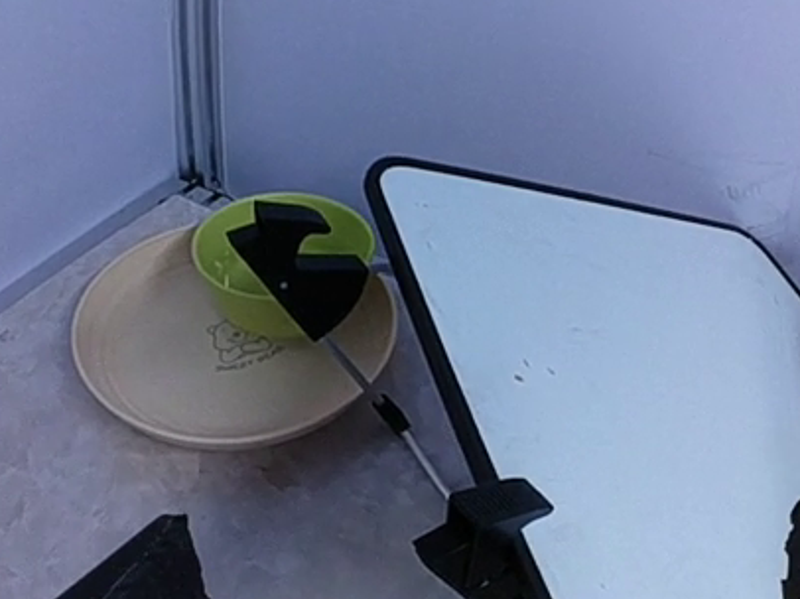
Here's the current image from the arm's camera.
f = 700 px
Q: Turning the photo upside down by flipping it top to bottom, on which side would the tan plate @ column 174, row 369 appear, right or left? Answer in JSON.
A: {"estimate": "left"}
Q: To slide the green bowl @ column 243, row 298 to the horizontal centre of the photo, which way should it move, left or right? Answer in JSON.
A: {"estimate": "right"}
